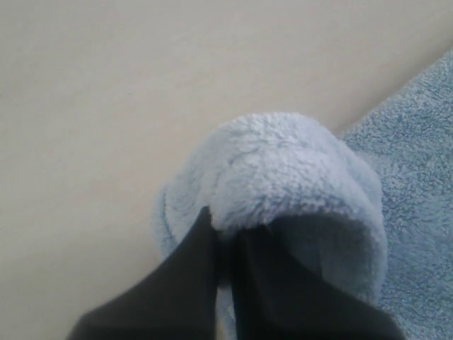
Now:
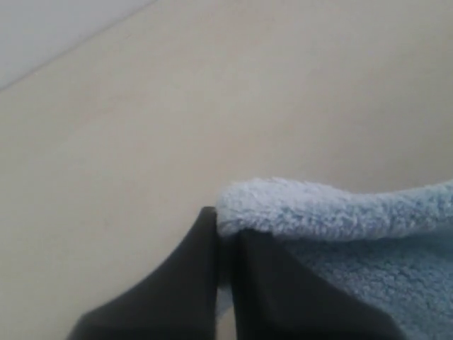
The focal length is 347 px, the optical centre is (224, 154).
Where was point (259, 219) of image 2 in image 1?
moved
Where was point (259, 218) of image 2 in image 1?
moved
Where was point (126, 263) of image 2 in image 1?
[22, 128]
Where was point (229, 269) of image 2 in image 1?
on the gripper
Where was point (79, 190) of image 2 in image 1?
out of view
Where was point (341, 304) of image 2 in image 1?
on the gripper
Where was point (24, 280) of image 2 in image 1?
out of view
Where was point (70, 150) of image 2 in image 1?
out of view
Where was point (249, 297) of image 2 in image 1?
on the gripper
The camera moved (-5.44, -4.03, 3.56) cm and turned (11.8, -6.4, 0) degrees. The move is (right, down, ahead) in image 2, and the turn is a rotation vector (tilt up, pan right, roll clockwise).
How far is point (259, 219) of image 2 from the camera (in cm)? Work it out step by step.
Match in image 1: it moved, so can't triangulate
Depth ≈ 10.3 cm
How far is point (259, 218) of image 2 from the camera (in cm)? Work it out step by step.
Match in image 1: it moved, so can't triangulate
Depth ≈ 10.4 cm
